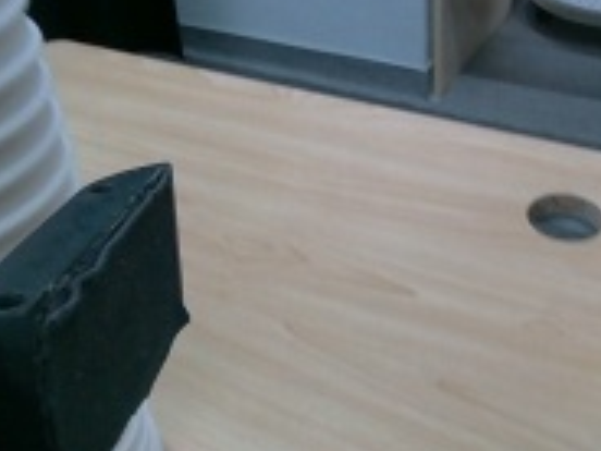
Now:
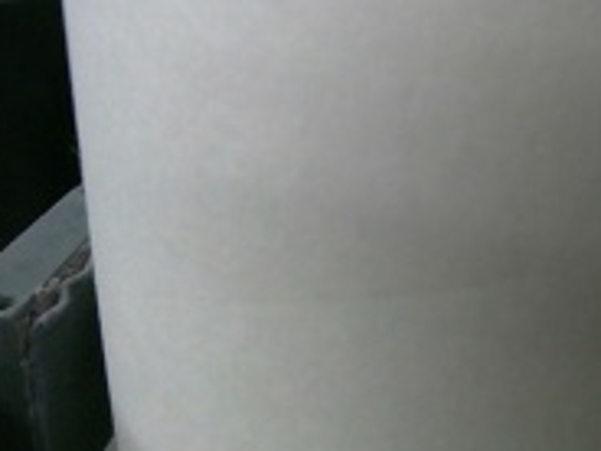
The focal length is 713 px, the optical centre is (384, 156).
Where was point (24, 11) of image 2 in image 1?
out of view
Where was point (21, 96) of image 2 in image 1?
out of view
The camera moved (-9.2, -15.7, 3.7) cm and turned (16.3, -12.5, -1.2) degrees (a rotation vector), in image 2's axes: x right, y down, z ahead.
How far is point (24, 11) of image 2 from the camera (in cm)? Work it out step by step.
Same point in image 1: out of view, so can't triangulate
Depth ≈ 127.2 cm
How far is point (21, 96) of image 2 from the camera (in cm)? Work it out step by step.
Same point in image 1: out of view, so can't triangulate
Depth ≈ 130.0 cm
